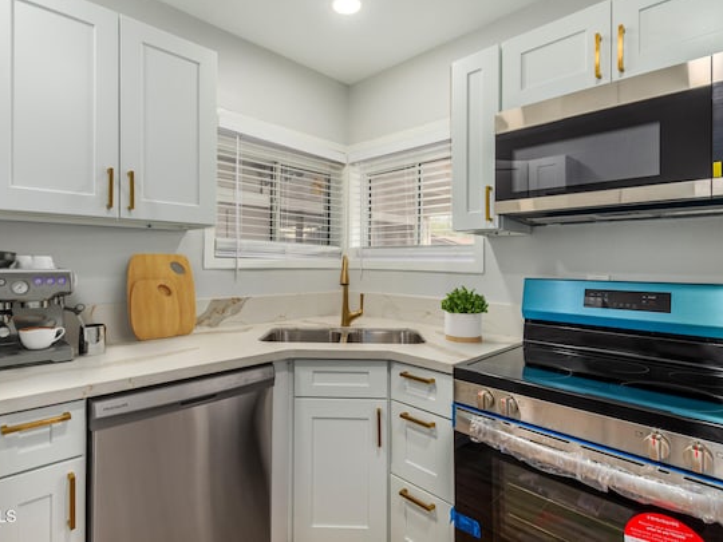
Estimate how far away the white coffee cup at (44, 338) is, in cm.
148.9
